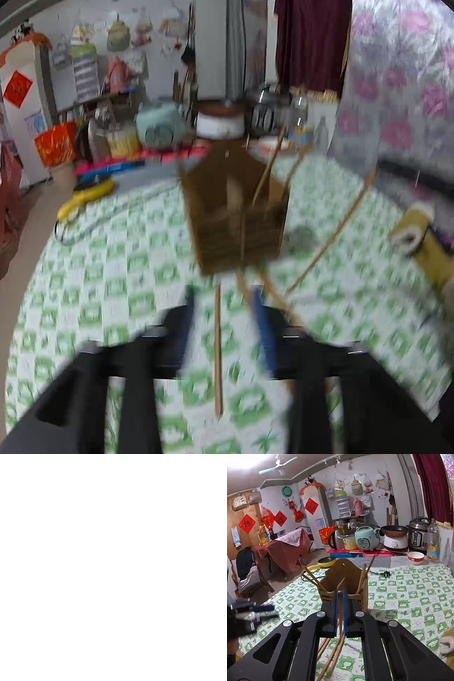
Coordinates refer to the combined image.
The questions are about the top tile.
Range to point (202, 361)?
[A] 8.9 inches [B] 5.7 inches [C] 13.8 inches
[A] 8.9 inches
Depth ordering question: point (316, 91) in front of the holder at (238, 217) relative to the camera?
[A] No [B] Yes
[A] No
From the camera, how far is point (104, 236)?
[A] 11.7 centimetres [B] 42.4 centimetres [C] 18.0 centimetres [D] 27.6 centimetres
[B] 42.4 centimetres
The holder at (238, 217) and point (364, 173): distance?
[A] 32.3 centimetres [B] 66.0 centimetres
[B] 66.0 centimetres
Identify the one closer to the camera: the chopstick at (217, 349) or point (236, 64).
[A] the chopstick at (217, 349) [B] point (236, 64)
[A] the chopstick at (217, 349)
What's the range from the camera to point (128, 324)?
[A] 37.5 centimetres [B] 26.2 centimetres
[B] 26.2 centimetres
